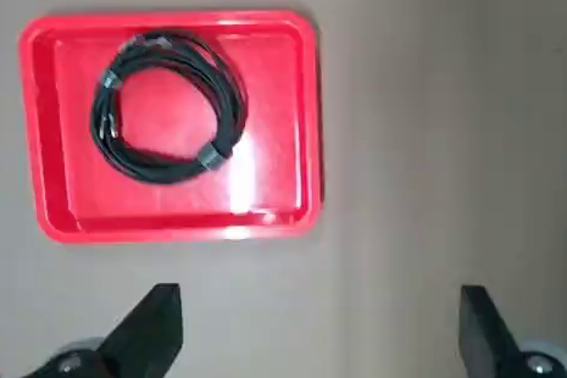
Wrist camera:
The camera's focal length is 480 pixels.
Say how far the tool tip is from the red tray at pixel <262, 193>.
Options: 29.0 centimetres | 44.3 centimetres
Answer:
44.3 centimetres
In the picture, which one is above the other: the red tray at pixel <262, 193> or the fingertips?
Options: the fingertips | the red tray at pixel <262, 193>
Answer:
the red tray at pixel <262, 193>
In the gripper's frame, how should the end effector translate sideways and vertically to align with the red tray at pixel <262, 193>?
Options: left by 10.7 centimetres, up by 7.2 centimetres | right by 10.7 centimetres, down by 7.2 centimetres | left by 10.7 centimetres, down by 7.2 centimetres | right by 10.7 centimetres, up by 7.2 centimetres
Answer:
left by 10.7 centimetres, down by 7.2 centimetres
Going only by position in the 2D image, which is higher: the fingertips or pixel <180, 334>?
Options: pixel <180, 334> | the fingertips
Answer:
the fingertips
